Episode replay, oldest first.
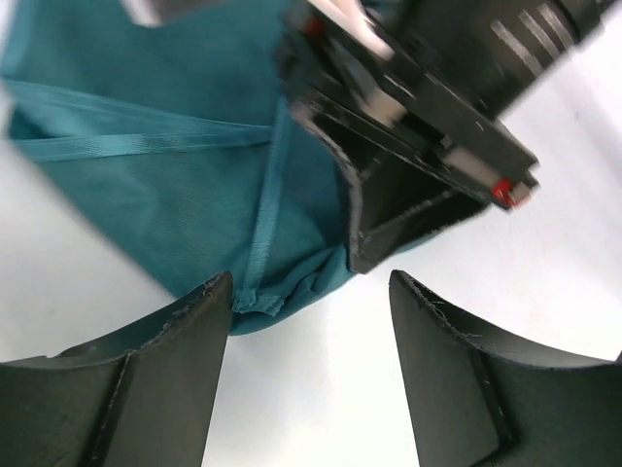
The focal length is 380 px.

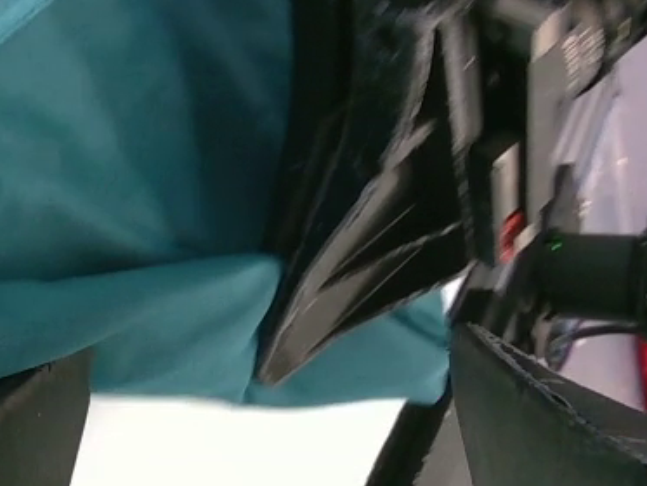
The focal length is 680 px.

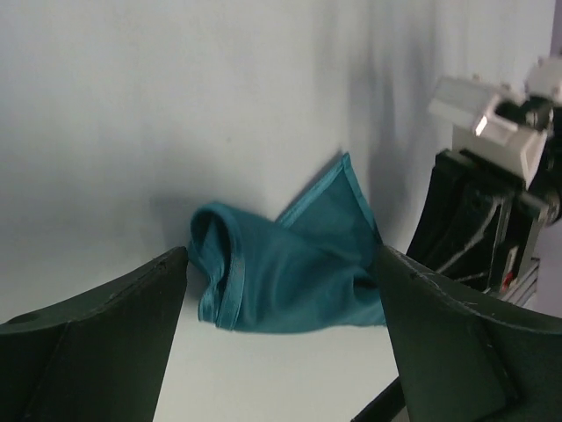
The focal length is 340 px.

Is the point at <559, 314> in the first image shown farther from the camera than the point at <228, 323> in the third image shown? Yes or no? yes
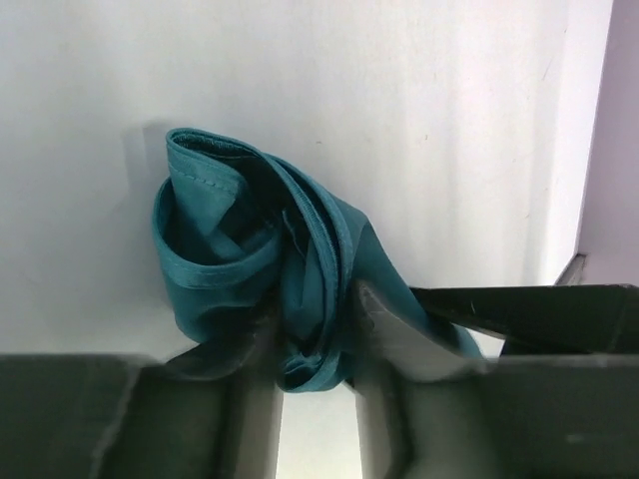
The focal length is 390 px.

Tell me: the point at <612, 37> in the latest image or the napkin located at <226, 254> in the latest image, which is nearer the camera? the napkin located at <226, 254> in the latest image
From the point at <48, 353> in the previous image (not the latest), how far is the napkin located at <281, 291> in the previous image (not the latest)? 0.152 metres
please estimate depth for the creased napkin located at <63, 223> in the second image 0.174 metres
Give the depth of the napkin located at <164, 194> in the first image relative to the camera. 0.184 metres
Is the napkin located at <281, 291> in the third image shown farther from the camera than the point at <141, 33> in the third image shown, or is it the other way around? the napkin located at <281, 291> in the third image shown
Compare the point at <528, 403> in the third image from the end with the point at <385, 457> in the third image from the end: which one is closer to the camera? the point at <528, 403> in the third image from the end
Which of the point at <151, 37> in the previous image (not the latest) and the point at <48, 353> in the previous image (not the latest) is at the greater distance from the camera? the point at <151, 37> in the previous image (not the latest)
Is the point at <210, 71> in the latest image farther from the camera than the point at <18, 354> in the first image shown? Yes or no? no
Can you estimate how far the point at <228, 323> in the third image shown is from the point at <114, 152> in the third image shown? 0.101 metres
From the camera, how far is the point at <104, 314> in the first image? 0.166 metres
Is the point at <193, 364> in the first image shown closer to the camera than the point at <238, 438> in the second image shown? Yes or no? yes
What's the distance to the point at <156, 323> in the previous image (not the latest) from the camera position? 0.116 metres
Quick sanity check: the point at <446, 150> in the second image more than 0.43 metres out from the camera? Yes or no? no
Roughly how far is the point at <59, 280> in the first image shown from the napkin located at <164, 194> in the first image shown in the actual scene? 0.059 metres
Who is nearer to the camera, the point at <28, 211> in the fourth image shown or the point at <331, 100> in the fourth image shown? the point at <28, 211> in the fourth image shown
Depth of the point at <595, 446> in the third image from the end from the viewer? 0.086 metres
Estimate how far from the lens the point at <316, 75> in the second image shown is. 0.187 metres
